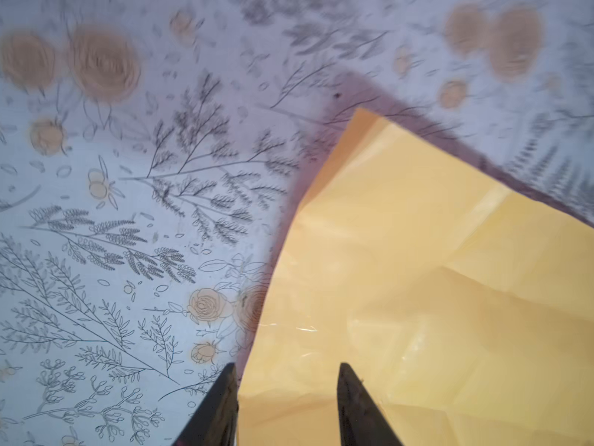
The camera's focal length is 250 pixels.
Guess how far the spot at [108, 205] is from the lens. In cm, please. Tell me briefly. 16.0 centimeters.
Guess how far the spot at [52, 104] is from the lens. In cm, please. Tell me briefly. 14.5 centimeters.
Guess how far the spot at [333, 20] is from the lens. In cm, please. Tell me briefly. 16.0 centimeters.
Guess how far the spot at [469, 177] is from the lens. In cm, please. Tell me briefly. 19.4 centimeters.
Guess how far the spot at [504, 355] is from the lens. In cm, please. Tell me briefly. 23.7 centimeters.
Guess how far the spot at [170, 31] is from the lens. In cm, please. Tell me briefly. 14.7 centimeters.
